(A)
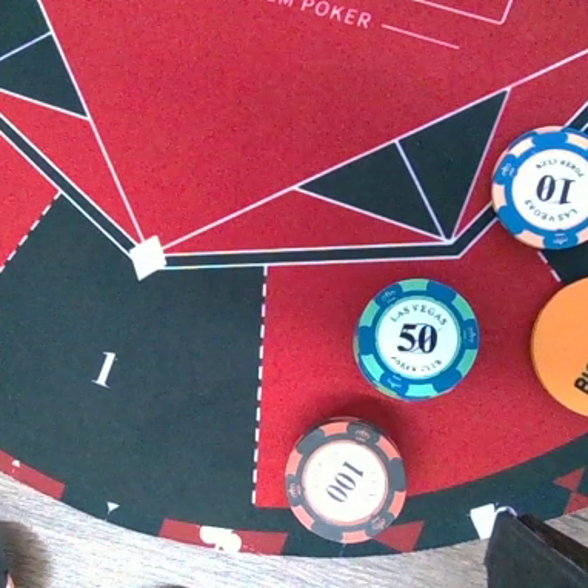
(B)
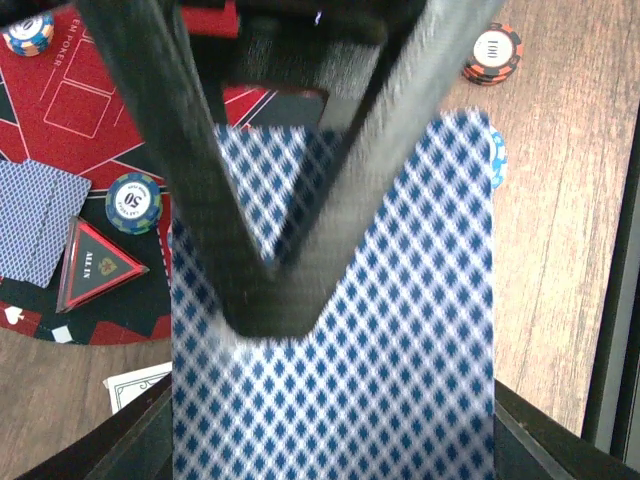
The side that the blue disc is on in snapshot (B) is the left.
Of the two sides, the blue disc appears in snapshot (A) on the right.
